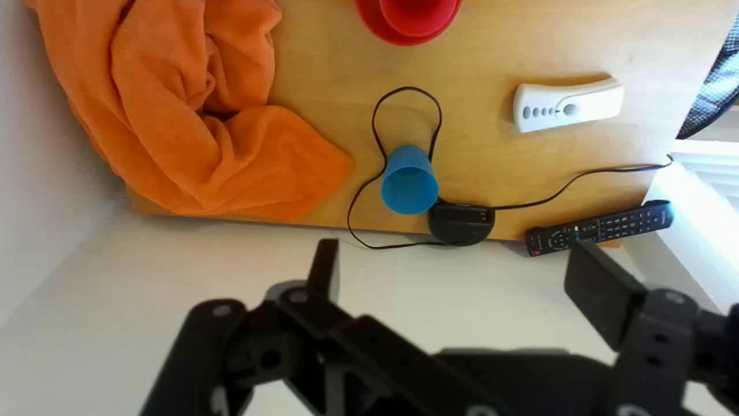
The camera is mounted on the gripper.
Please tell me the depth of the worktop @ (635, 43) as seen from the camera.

0.519 meters

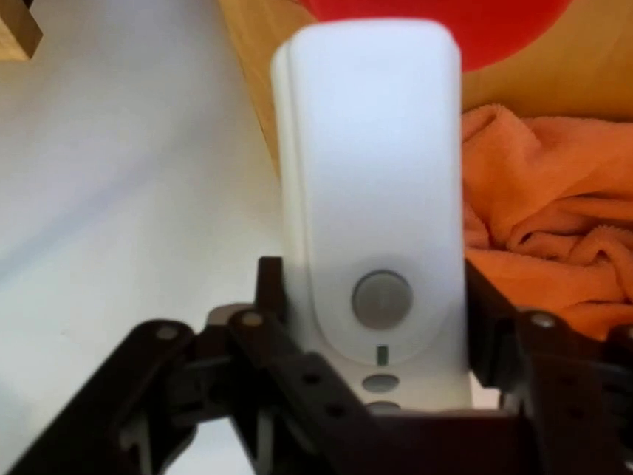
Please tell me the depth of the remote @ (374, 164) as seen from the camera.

0.138 meters

